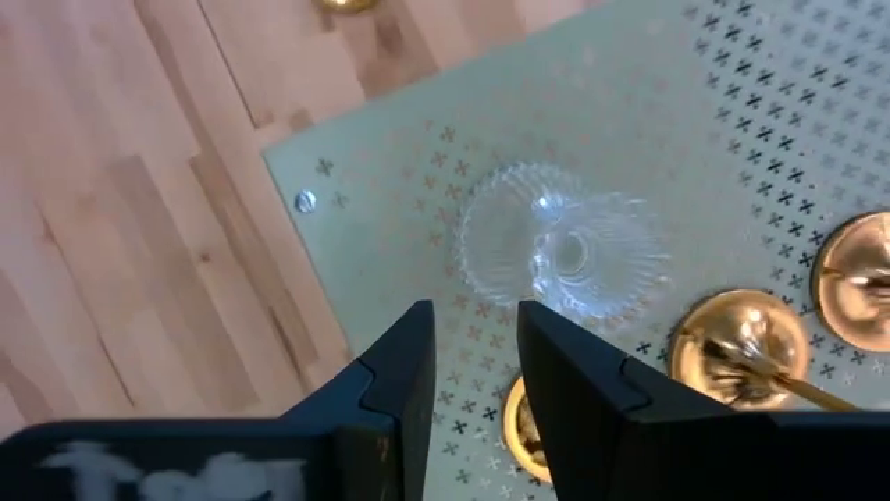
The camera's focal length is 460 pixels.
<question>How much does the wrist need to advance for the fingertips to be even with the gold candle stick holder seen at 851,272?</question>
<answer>That'd be 0.098 metres.</answer>
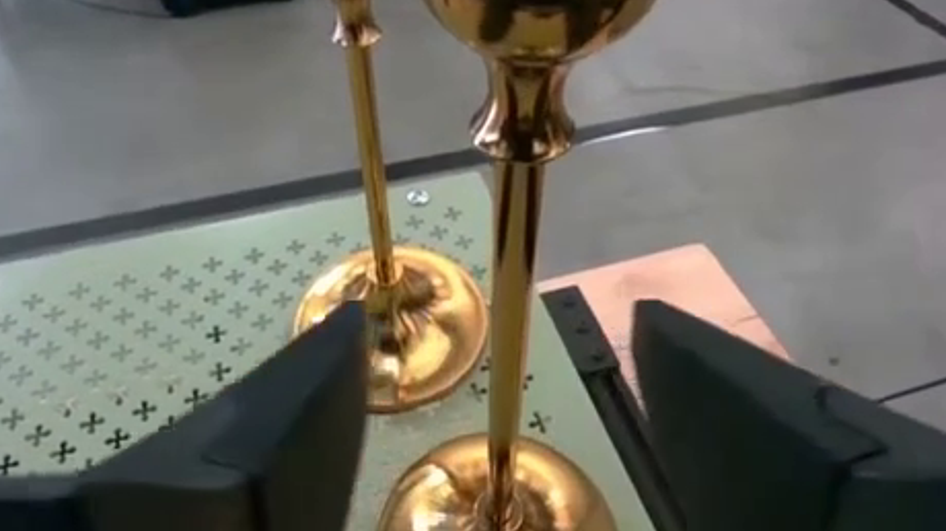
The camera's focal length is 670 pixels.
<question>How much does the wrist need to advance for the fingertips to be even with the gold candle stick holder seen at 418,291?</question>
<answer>That'd be 0.112 metres.</answer>
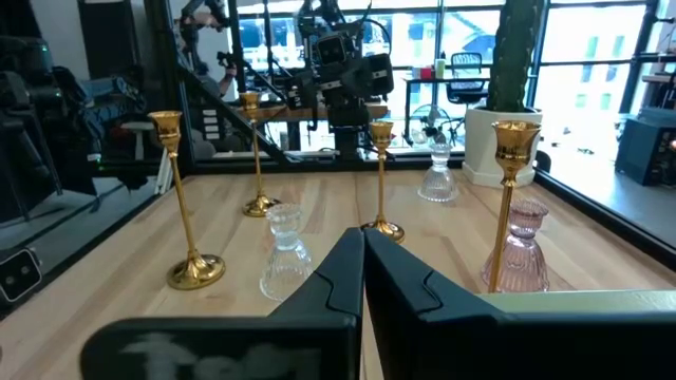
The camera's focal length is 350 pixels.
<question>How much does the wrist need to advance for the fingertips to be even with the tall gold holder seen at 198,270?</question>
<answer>That'd be 0.247 metres.</answer>
